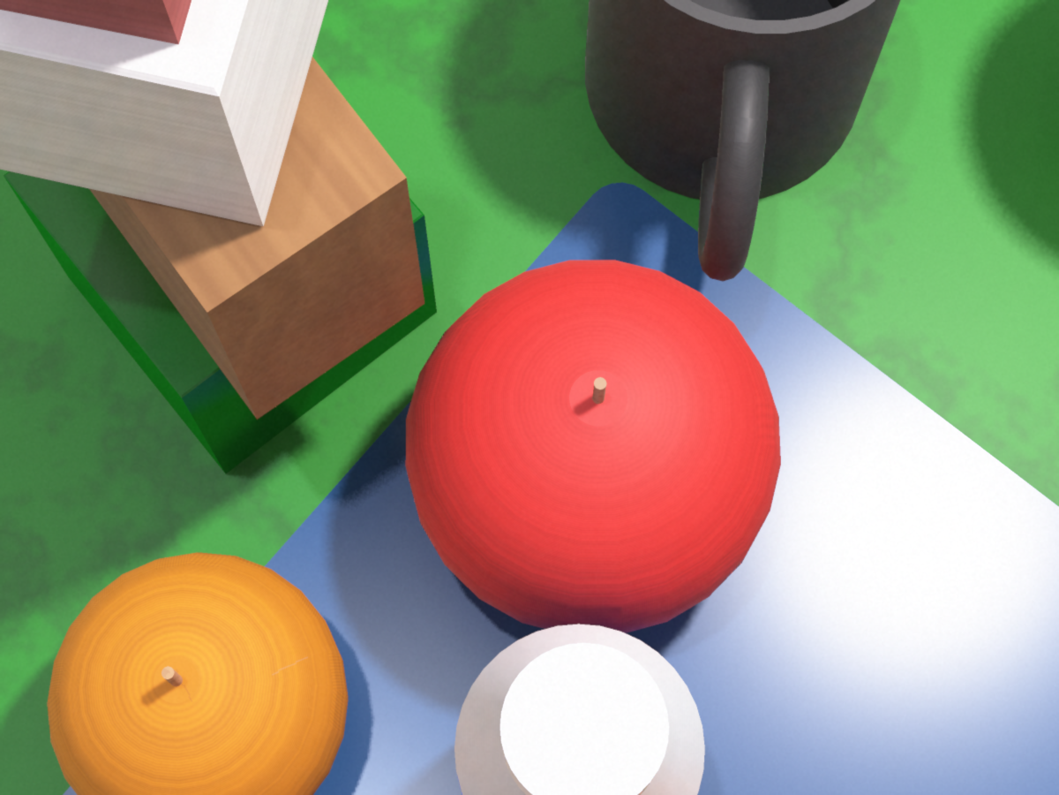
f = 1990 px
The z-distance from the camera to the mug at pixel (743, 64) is 16.6 inches.
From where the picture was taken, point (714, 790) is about 18.0 inches away.
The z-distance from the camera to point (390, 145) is 19.8 inches.
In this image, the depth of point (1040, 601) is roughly 18.5 inches.
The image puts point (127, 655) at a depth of 16.0 inches.
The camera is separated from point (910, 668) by 18.3 inches.
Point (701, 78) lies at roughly 17.1 inches from the camera.
